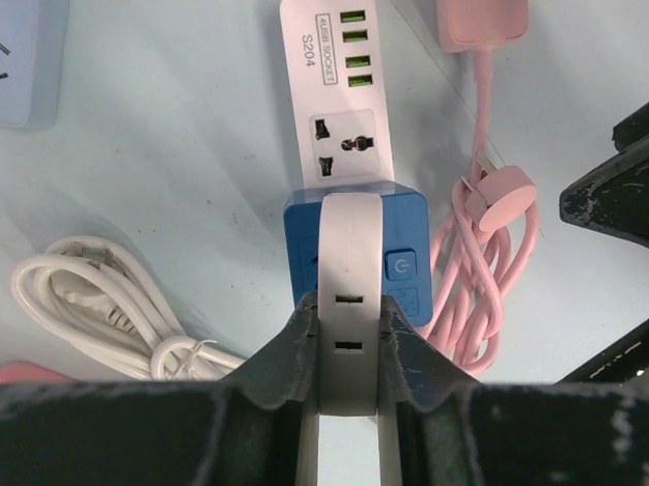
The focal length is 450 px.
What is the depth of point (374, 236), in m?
0.115
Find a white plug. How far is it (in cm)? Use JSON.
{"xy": [2, 35], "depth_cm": 21.5}
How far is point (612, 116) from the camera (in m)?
0.277
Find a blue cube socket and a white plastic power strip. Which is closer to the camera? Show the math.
Blue cube socket: pixel (405, 207), depth ≈ 18.2 cm
White plastic power strip: pixel (329, 28), depth ≈ 22.4 cm
Compare the depths: 18.2 < 22.4
Closer: blue cube socket
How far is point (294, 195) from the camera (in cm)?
21.4
